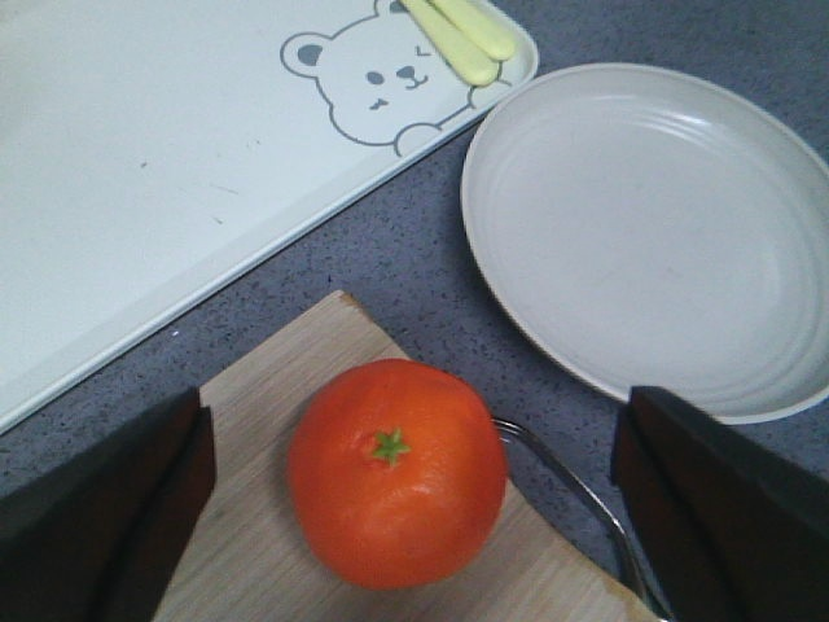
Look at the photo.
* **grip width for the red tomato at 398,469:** 7 cm.
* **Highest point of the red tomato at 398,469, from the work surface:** 7 cm.
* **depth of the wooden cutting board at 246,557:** 22 cm.
